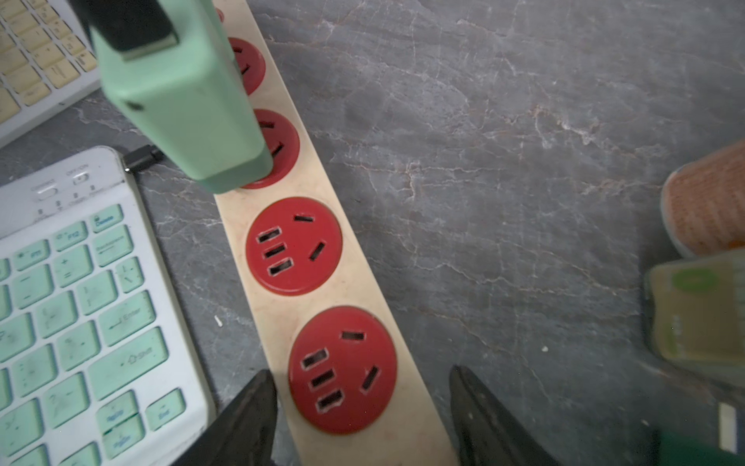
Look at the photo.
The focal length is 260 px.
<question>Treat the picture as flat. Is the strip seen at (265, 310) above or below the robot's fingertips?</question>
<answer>In the picture, the strip seen at (265, 310) is above the robot's fingertips.</answer>
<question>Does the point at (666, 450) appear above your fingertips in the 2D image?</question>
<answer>No.</answer>
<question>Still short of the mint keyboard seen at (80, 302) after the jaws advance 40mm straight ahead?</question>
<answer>No.</answer>
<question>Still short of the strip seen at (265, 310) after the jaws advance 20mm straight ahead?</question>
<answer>No.</answer>
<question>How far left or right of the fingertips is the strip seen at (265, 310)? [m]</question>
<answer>Looks like 0.035m left.</answer>
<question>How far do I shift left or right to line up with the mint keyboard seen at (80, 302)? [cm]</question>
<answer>Approximately 12.8cm left.</answer>
